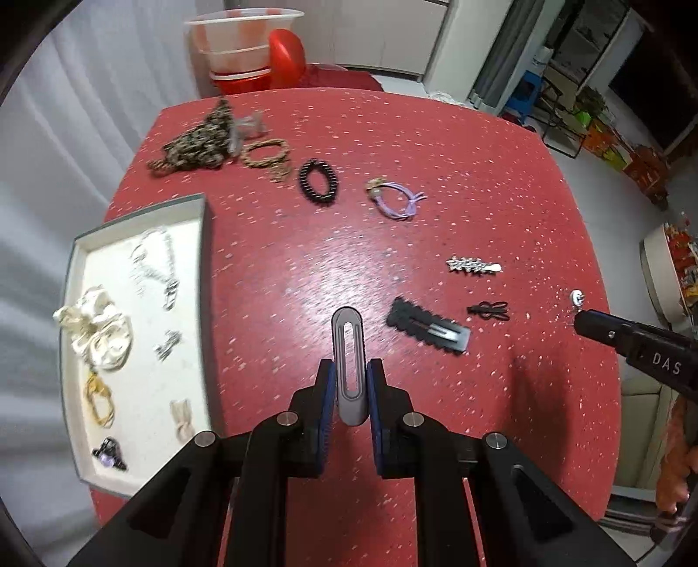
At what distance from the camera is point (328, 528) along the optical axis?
178 millimetres

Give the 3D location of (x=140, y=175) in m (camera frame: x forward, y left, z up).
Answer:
(0.267, 0.304, 0.174)

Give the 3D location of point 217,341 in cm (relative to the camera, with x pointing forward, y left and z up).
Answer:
(21.9, 12.1, -4.0)

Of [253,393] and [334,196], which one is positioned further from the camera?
[334,196]

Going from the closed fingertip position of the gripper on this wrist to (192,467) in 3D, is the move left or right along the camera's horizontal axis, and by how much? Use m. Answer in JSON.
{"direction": "left", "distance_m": 0.041}

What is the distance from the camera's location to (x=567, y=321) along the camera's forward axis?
268 mm

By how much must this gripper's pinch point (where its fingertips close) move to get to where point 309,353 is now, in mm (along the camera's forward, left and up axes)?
(96, 36, -13)

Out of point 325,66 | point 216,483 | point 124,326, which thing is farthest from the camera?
point 325,66

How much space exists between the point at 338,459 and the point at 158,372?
0.184m

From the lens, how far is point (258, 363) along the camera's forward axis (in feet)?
0.717

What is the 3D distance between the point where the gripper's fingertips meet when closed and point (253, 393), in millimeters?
126

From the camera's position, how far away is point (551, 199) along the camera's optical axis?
33.4 centimetres

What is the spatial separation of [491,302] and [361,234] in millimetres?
155

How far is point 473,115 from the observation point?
14.80 inches

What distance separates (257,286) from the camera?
23.9 centimetres

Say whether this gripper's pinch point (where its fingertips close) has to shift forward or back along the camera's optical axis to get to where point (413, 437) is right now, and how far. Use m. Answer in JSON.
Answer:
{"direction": "back", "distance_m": 0.060}

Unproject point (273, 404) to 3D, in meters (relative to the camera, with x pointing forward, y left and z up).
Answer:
(0.210, 0.067, -0.091)

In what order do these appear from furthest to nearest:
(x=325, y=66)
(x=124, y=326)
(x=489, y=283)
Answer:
(x=325, y=66) → (x=489, y=283) → (x=124, y=326)

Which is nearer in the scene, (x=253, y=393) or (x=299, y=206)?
(x=253, y=393)

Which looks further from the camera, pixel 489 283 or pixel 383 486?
pixel 489 283

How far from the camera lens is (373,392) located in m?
0.096

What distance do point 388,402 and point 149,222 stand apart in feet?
0.990

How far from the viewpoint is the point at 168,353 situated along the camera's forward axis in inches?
8.09

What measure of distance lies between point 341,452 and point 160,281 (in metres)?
0.239

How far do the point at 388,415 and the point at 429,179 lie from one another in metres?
0.299

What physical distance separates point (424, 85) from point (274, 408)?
188.7 centimetres

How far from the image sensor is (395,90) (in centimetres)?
126.0
